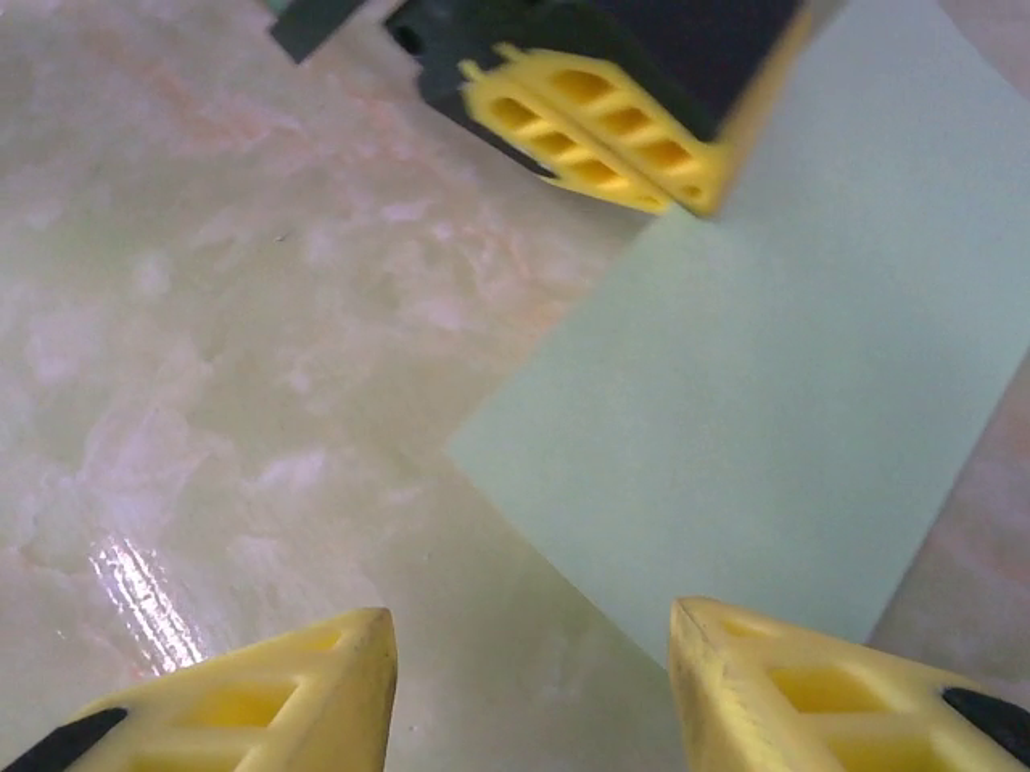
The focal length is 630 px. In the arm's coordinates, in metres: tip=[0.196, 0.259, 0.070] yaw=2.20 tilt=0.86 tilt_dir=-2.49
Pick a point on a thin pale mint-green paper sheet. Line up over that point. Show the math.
Thin pale mint-green paper sheet: at (745, 427)
Where the gripper would land: (537, 647)
Offset right in the picture ~ 0.053 m
Offset up in the picture ~ 0.048 m
Picture right, in the arm's axes = (cos(yaw), sin(yaw)) = (cos(2.20), sin(2.20)) = (-0.589, 0.808)
Picture up, in the arm's axes = (-sin(yaw), cos(yaw)) = (-0.808, -0.589)
Move = offset right * picture right + offset up * picture up = 0.053 * (-0.589, 0.808) + 0.048 * (-0.808, -0.589) = (-0.070, 0.015) m
Target = tip + move = (0.196, 0.259) + (-0.070, 0.015) = (0.126, 0.274) m
Length of the move = sqrt((-0.070)**2 + 0.015**2) = 0.072 m
Already lined up (within 0.02 m)? 0.072 >= 0.02, so no
